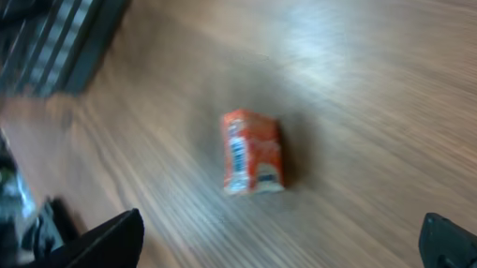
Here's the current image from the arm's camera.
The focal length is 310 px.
Prompt: The red packet at pixel (x=253, y=158) width? Tell me briefly.
Response: The width across the red packet at pixel (x=253, y=158) works out to 51 mm.

Prompt: I want to know how far the red packet at pixel (x=253, y=158) is from the camera. Tell me briefly.
Response: Measured from the camera, the red packet at pixel (x=253, y=158) is 261 mm away.

Prompt: wondering how long the red packet at pixel (x=253, y=158) is
Tell me briefly.
Response: The span of the red packet at pixel (x=253, y=158) along its longest direction is 71 mm.

